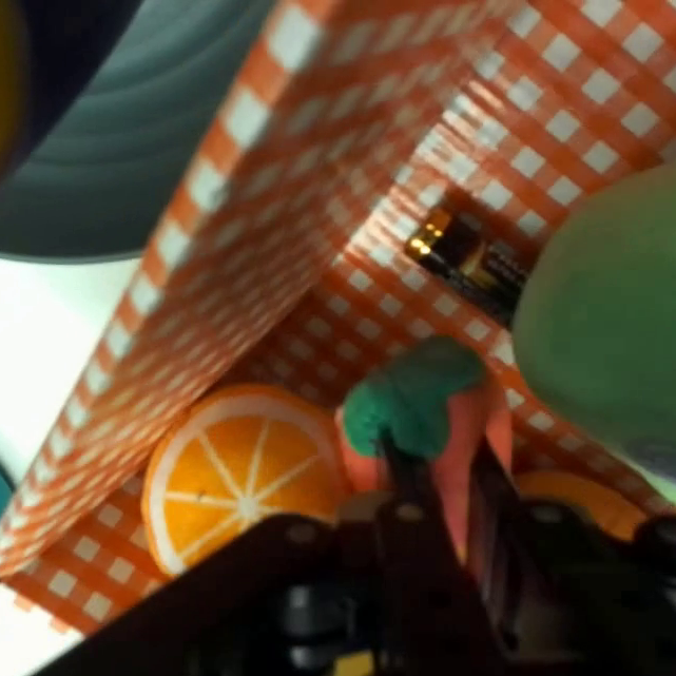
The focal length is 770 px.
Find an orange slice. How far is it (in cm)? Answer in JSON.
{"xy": [244, 465], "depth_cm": 17.5}
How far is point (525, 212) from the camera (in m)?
0.179
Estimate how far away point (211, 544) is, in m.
0.173
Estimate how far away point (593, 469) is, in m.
0.219
